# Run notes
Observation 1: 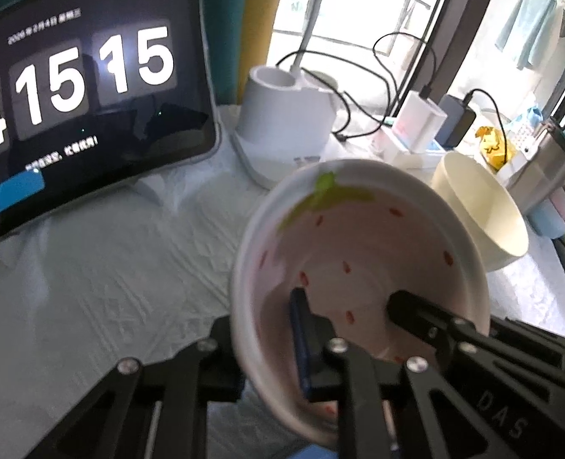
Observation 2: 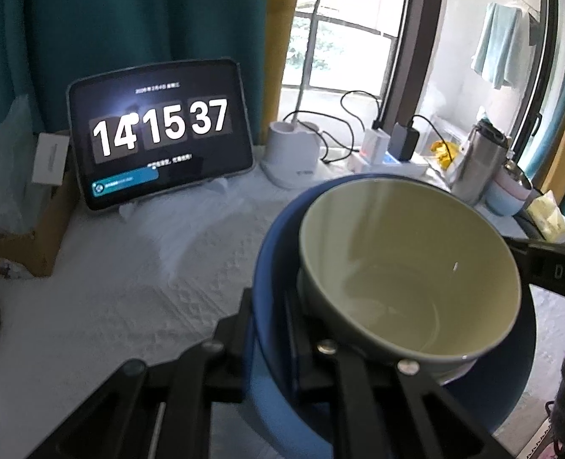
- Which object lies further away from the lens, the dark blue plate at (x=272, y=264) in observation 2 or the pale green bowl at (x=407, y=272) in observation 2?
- The pale green bowl
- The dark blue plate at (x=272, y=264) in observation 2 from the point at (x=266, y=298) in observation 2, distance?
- 1.8 cm
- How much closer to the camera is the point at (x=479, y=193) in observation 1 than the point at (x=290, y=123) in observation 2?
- 16.9 cm
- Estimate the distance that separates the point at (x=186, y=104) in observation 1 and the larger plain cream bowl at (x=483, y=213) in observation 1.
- 30.3 cm
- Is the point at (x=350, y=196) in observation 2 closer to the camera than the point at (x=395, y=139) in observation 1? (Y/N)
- Y
